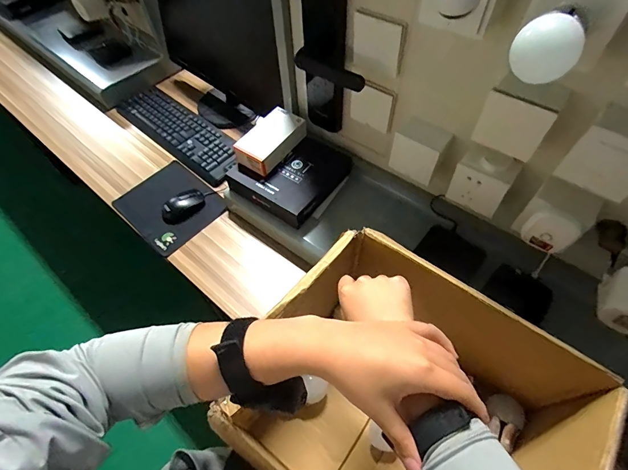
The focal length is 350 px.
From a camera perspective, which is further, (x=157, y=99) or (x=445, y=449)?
(x=157, y=99)

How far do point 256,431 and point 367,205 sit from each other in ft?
1.74

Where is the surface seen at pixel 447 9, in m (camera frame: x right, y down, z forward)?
(0.162, -0.274, 0.422)

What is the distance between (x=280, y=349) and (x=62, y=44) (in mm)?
1407

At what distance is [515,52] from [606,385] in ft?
1.33

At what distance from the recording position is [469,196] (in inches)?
23.90

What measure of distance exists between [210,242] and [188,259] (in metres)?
0.06

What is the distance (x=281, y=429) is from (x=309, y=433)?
0.158 feet

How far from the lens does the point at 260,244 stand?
847mm

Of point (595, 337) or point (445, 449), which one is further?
point (595, 337)

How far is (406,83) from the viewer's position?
621 mm

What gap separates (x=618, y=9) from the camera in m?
0.34

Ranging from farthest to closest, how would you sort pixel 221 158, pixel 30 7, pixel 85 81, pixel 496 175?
pixel 30 7
pixel 85 81
pixel 221 158
pixel 496 175

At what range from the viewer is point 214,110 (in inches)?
43.36

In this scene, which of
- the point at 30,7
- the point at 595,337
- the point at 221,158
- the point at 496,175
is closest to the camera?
the point at 496,175

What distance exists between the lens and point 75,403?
0.816ft

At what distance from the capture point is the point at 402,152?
63.5 centimetres

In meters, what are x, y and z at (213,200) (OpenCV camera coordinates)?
(-0.252, -0.088, 0.873)

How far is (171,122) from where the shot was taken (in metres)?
1.04

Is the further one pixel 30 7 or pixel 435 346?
pixel 30 7

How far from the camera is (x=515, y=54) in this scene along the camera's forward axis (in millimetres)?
343

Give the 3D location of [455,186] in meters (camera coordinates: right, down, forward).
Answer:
(0.251, -0.085, 0.617)

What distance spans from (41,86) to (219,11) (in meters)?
0.73
